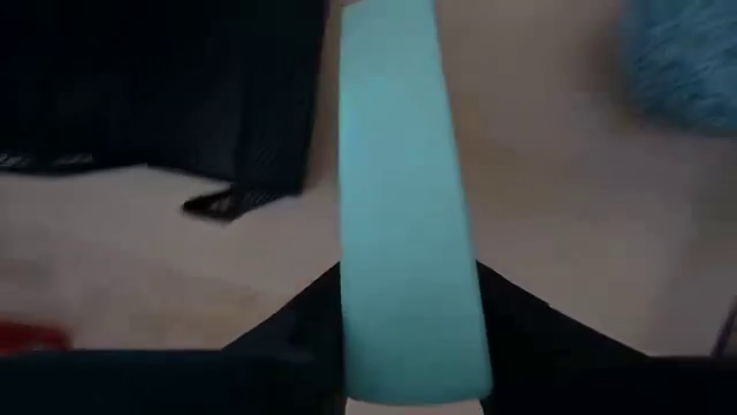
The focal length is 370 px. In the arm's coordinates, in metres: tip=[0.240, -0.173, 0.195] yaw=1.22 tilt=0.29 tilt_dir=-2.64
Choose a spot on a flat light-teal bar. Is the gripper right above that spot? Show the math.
Flat light-teal bar: at (403, 196)
Where the gripper would land: (405, 272)
Offset right in the image ≈ 0.002 m
Offset up in the image ≈ 0.024 m
Image right, in the arm's axes = (cos(yaw), sin(yaw)) = (cos(1.22), sin(1.22)) = (0.344, 0.939)
Image up, in the arm's axes = (-sin(yaw), cos(yaw)) = (-0.939, 0.344)
Move = offset right × image right + offset up × image up = 0.002 × (0.344, 0.939) + 0.024 × (-0.939, 0.344) = (-0.022, 0.010) m
New position = tip + move = (0.240, -0.173) + (-0.022, 0.010) = (0.218, -0.163) m
Distance to move = √((-0.022)² + 0.010²) = 0.024 m
Lined up (within 0.02 m)? 0.024 ≥ 0.02, so no
